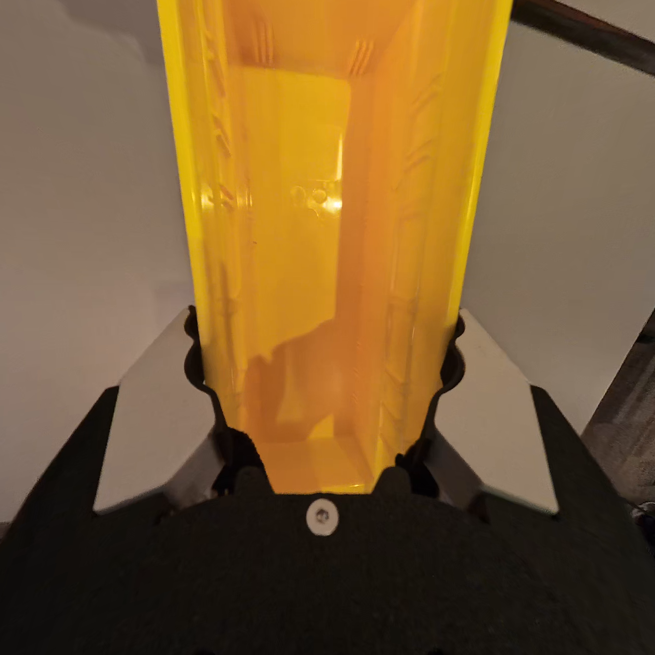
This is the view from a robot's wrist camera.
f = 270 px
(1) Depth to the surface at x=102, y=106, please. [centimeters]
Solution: 21.3
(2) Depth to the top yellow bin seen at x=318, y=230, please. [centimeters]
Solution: 20.0
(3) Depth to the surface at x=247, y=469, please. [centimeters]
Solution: 6.0
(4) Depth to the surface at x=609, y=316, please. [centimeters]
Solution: 38.8
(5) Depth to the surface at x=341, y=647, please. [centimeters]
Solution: 3.7
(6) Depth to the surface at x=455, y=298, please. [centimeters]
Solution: 11.9
